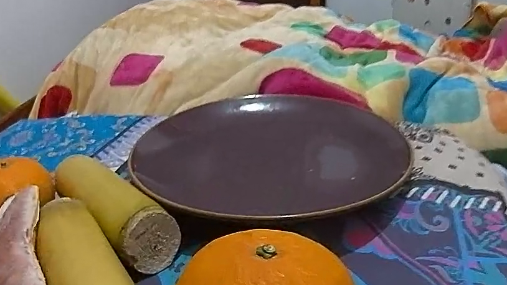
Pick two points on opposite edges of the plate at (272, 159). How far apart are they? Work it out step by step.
Real span ≈ 19.0 cm
Opposite edges: (128, 168), (412, 152)
Span in the image = √((412 − 128)² + (168 − 152)²) = 284 px
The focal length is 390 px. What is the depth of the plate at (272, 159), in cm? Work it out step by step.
Distance = focal length × real span / span in the image = 390 × 19.0 / 284 = 26.1 cm
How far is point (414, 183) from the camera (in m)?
0.249
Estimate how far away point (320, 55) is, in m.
0.622
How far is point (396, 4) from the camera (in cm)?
155.3
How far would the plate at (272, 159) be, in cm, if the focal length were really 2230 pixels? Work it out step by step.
Distance = focal length × real span / span in the image = 2230 × 19.0 / 284 = 149.2 cm
